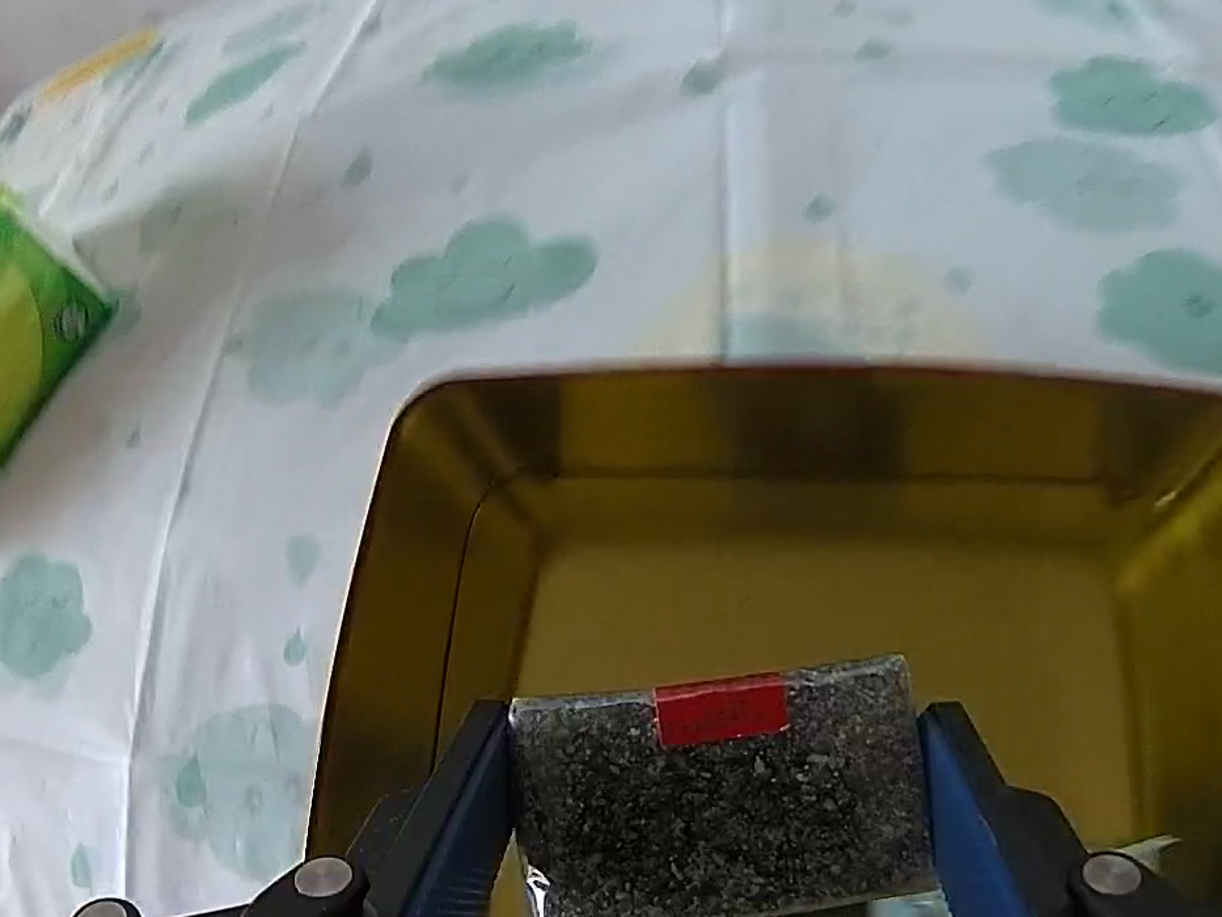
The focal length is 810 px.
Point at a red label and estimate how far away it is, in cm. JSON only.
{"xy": [698, 713], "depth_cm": 10.7}
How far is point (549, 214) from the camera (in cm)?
23.2
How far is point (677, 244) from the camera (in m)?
0.22
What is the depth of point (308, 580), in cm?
19.2
